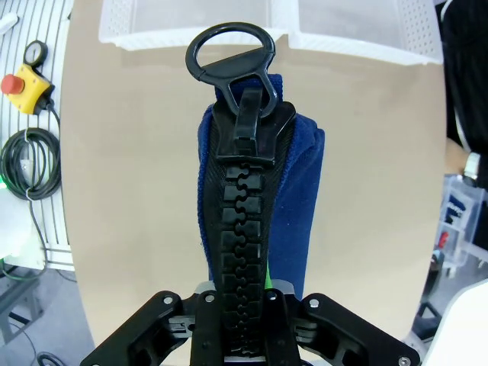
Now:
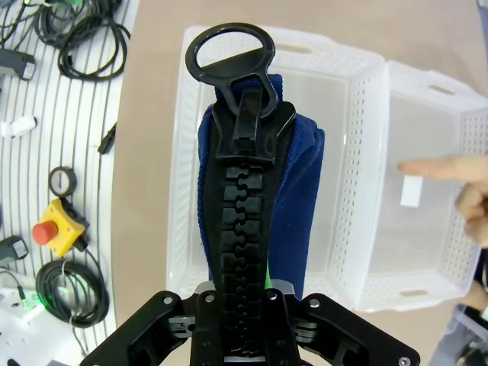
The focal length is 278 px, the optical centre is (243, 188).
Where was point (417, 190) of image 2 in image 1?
out of view
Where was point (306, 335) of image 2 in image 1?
on the gripper
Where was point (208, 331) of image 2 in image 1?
on the gripper
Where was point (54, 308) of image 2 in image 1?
[14, 184]
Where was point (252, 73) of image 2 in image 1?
moved
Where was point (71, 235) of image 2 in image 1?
[35, 87]
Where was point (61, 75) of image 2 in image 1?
out of view
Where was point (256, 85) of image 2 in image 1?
on the gripper
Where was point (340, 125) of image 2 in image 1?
out of view
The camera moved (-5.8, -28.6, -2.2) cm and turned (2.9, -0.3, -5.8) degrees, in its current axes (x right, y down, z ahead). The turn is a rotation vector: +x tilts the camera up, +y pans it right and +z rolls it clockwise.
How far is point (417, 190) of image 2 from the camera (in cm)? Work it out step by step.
In image 1: out of view, so can't triangulate
Depth ≈ 35.1 cm
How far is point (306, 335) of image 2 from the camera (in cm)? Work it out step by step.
In image 1: it moves with the camera, so can't triangulate
Depth ≈ 9.9 cm
